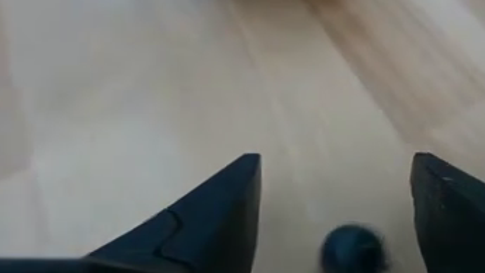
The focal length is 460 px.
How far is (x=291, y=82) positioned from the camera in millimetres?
137

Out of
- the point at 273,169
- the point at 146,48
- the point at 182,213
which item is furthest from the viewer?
the point at 146,48

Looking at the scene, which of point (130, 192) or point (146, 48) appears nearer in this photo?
point (130, 192)

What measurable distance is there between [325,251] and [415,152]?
37 millimetres

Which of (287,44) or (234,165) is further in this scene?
(287,44)

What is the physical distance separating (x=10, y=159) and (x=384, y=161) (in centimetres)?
10.5

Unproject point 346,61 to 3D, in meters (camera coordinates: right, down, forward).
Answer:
(0.032, -0.023, 0.137)

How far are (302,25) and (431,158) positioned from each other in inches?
2.64

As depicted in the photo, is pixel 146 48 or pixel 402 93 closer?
pixel 402 93

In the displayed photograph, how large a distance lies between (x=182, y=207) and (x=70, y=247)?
5.8 centimetres

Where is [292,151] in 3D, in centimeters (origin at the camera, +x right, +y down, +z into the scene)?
(1.4, 0.4, 12.6)

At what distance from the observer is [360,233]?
107mm

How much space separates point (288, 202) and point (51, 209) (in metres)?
0.063

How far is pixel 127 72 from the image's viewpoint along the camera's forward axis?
148mm

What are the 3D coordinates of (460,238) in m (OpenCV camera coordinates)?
(0.040, 0.019, 0.081)

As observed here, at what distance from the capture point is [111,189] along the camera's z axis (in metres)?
0.129

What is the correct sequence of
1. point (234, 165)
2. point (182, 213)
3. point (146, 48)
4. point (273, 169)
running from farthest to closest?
point (146, 48) > point (273, 169) > point (234, 165) > point (182, 213)

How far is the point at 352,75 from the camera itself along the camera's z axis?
13.5 cm

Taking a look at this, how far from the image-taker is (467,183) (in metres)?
0.083

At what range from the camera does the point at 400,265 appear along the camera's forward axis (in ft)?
0.354

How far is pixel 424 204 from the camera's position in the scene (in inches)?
3.86

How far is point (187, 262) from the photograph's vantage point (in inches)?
2.41

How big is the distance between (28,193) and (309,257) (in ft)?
0.255
